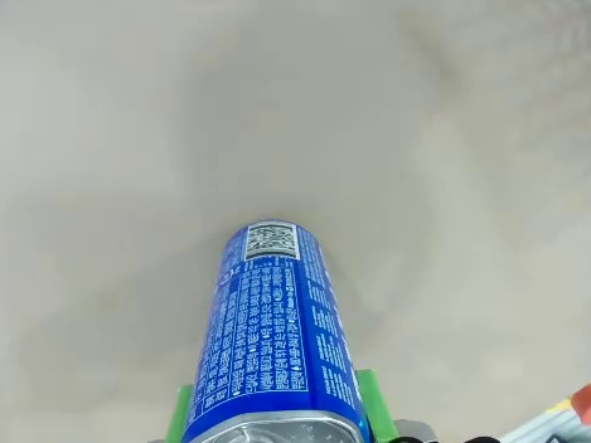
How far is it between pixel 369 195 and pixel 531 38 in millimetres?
121

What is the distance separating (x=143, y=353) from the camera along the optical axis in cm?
24.8

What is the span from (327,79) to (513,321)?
19.0cm

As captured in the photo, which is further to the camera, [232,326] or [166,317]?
[166,317]

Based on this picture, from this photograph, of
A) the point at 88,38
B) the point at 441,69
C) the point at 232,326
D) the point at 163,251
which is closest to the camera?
the point at 232,326

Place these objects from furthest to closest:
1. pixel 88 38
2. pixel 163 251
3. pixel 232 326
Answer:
pixel 163 251, pixel 88 38, pixel 232 326

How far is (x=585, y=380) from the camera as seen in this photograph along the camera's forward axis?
30.1 cm

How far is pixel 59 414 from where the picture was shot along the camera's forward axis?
0.857 ft

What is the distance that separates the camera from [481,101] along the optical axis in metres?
0.212

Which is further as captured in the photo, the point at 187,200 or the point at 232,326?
the point at 187,200

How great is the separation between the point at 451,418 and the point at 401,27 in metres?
0.258

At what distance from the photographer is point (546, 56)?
20.5 centimetres

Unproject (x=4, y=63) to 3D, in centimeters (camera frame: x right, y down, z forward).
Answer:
(-13.7, -7.9, 17.9)

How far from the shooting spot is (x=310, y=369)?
10.9 centimetres

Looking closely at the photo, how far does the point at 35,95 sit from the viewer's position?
0.188m

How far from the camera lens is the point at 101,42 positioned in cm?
18.4

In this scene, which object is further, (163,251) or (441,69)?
(163,251)

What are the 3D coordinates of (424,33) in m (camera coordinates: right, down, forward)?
(0.061, -0.089, 0.198)

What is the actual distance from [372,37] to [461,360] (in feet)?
0.664

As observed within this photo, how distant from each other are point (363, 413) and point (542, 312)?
0.218 meters

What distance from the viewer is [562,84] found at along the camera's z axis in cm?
21.2

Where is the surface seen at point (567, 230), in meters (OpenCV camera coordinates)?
(0.166, 0.003, 0.246)

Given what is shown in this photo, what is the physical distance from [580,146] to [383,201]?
0.409ft
